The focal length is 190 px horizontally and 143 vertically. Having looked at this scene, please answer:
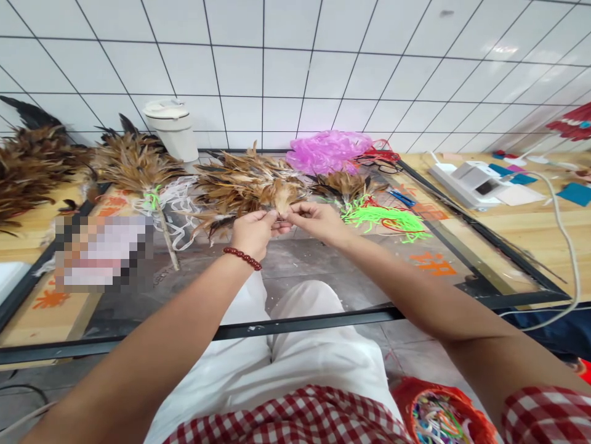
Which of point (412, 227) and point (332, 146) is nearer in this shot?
point (412, 227)

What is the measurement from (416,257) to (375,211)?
3.582 ft

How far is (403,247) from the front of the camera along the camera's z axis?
138.7 cm

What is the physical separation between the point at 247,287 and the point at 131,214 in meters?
0.319

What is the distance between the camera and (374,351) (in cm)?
44.1

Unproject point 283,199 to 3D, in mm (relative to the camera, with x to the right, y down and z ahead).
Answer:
(-21, -47, 313)

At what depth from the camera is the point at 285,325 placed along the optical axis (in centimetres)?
24.9

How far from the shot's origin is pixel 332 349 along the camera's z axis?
38.1 cm

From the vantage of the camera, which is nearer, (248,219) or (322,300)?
(248,219)

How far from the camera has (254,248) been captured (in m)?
0.256

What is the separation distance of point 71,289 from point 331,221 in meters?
0.388

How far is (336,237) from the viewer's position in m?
0.284

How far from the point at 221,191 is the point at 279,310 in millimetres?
444

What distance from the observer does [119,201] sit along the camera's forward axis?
1.189 feet

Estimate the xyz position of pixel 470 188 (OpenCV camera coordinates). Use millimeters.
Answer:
(410, -103, 515)

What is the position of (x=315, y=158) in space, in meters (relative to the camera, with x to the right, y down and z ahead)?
(0.045, -0.199, 0.474)

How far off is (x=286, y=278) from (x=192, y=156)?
2.966ft

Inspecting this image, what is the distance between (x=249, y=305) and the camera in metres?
0.430

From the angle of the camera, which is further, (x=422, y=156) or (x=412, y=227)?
(x=422, y=156)

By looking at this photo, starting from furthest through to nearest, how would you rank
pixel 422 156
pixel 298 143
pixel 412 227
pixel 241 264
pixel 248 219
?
pixel 422 156 → pixel 298 143 → pixel 412 227 → pixel 248 219 → pixel 241 264

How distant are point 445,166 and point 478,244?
12.32 inches

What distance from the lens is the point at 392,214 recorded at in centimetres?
42.8

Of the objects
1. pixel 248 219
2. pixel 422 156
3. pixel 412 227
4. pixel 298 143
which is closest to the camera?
pixel 248 219
